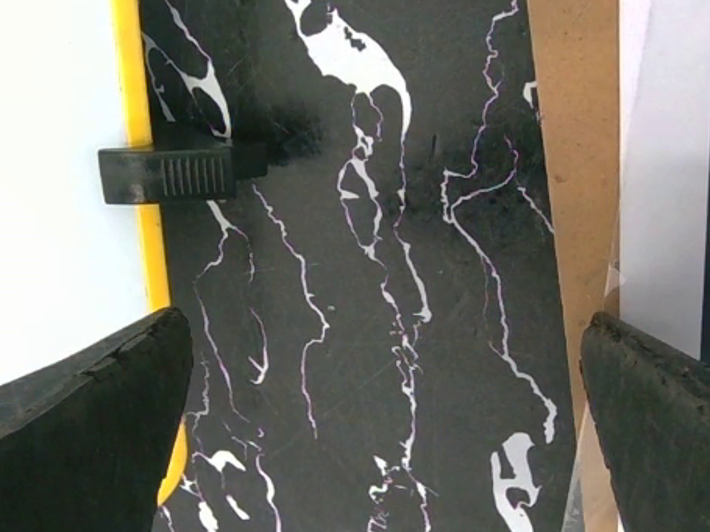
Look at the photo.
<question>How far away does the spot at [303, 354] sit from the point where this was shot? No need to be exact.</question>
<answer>20 centimeters</answer>
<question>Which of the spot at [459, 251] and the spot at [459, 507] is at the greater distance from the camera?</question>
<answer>the spot at [459, 507]</answer>
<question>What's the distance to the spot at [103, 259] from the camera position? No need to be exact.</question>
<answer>18 centimeters</answer>
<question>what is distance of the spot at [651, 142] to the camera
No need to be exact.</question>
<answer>13 centimeters</answer>
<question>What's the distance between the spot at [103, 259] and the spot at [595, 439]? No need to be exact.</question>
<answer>13 centimeters</answer>
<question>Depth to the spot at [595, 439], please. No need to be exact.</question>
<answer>16 centimeters</answer>
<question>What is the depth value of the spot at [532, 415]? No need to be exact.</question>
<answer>17 centimeters</answer>
